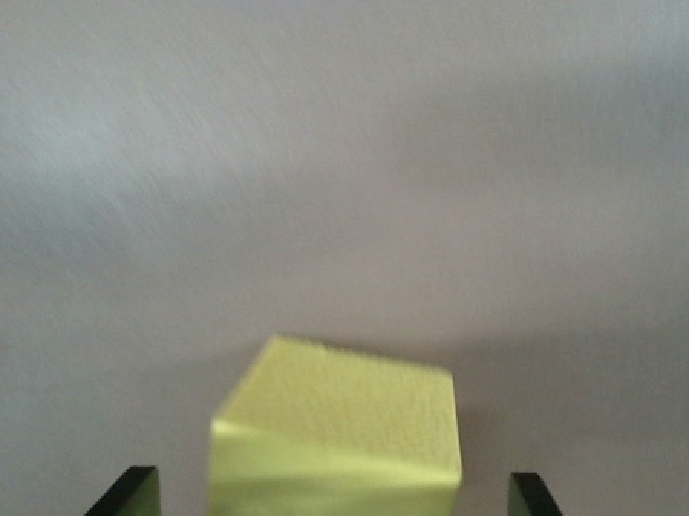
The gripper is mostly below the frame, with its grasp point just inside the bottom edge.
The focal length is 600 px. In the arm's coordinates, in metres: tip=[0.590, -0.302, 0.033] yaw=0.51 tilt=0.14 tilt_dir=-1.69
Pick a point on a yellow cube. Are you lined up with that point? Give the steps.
Yellow cube: pixel (331, 501)
Where the gripper would land: (335, 503)
Error right in the image ≈ 0.003 m
Error up in the image ≈ 0.014 m
Image right, in the arm's axes = (cos(yaw), sin(yaw)) = (cos(0.51), sin(0.51)) = (0.873, 0.488)
Image up, in the arm's axes = (-sin(yaw), cos(yaw)) = (-0.488, 0.873)
Move = error right × image right + error up × image up = 0.003 × (0.873, 0.488) + 0.014 × (-0.488, 0.873) = (-0.004, 0.014) m
Goal = tip + move = (0.590, -0.302) + (-0.004, 0.014) = (0.586, -0.288) m
Distance to move = √((-0.004)² + 0.014²) = 0.015 m
Lined up (within 0.02 m)? 0.015 < 0.02, so yes
